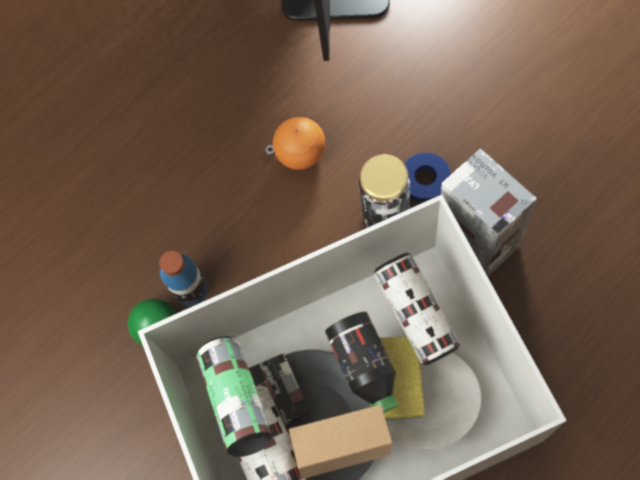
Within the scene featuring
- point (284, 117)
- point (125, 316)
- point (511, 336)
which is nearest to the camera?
point (511, 336)

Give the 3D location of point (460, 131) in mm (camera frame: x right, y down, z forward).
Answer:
(206, -159, 1283)

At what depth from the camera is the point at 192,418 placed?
1119 millimetres

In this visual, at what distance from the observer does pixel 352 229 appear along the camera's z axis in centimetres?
124.4

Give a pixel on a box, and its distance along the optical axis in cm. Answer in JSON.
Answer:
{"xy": [488, 209], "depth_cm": 105.6}

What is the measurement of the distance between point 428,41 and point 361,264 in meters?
0.40

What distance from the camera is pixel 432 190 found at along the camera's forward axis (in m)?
1.23

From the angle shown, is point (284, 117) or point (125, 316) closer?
point (125, 316)

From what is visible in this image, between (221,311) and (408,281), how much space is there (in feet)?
0.77

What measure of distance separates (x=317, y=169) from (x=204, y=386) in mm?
351

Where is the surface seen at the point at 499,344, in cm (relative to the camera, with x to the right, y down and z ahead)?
(22.4, 13.1, 109.5)

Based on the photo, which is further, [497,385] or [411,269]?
[497,385]

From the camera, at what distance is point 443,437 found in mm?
1092

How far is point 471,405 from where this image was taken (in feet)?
3.64

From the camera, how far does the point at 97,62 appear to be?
54.33 inches

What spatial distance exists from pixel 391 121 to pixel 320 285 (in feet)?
0.96

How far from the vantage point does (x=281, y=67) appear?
134.7 centimetres

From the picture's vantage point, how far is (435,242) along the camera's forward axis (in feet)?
3.95
